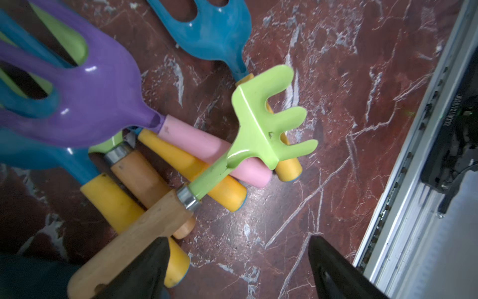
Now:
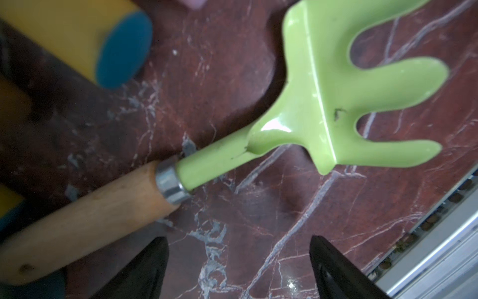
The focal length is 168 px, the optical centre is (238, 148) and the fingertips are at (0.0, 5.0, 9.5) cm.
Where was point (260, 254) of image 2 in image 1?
[277, 288]
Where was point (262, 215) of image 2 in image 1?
[277, 260]
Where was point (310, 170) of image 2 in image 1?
[298, 233]
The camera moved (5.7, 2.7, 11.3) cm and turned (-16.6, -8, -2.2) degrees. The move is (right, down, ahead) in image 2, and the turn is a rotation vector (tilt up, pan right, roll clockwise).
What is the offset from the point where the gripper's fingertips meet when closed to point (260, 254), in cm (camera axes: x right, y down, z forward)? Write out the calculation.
In image 1: (277, 288)
Lens distortion: small
With the camera's turn undone = (277, 288) rotated by (16.6, 8, 2.2) degrees = (290, 225)
Shift in x = 290 - 260 = 30 px
Pixels from centre = 290 - 238 = 52 px
Depth = (focal length × move right - pixels from centre × move ahead) / shift = (168 × 5.7 - 52 × 11.3) / 30 = (957.6 - 587.6) / 30 = 370 / 30 = 12.3 cm
Right of the camera ≈ 1.6 cm
Down from the camera ≈ 7.3 cm
From the fingertips = (right, down, depth) - fingertips = (1.6, 7.3, 12.3) - (0.0, 5.0, 9.5) = (1.6, 2.3, 2.8) cm
Would closing now pinch that exact spot? no
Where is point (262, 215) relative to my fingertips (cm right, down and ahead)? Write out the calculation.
In image 1: (277, 260)
Lens distortion: small
With the camera's turn undone = (277, 260) rotated by (16.6, 8, 2.2) degrees = (293, 204)
Shift in x = 293 - 262 = 31 px
Pixels from centre = 293 - 238 = 55 px
Depth = (focal length × move right - pixels from centre × move ahead) / shift = (168 × 5.7 - 55 × 11.3) / 31 = (957.6 - 621.5) / 31 = 336.1 / 31 = 10.8 cm
Right of the camera ≈ 1.5 cm
Down from the camera ≈ 4.0 cm
From the fingertips = (right, down, depth) - fingertips = (1.5, 4.0, 10.8) - (0.0, 5.0, 9.5) = (1.5, -1.0, 1.3) cm
Would closing now pinch that exact spot? no
